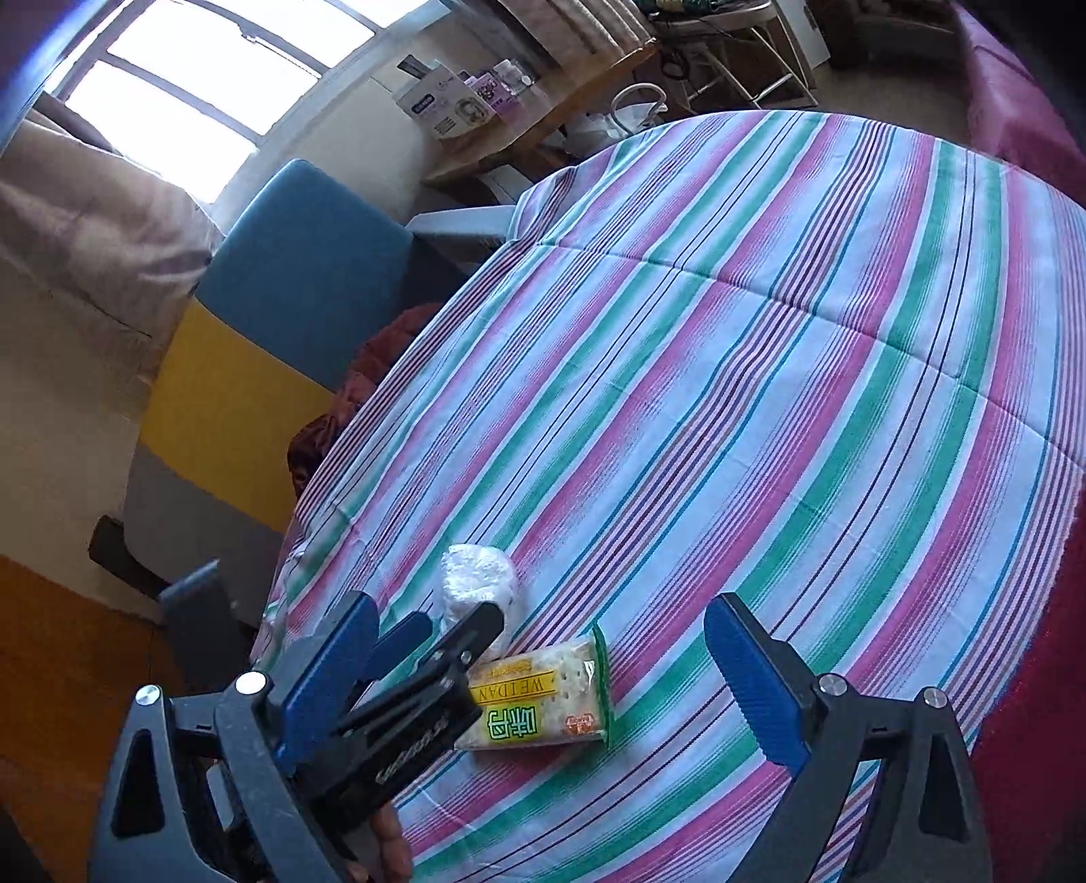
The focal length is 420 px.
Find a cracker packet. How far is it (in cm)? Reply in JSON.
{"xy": [548, 694], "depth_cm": 17.6}
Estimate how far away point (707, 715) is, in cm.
14.5
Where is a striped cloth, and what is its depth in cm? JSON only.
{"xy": [778, 356], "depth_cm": 18.6}
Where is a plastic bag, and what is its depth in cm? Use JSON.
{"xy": [476, 574], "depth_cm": 22.7}
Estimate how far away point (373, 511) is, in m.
0.369
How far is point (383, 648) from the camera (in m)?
0.216
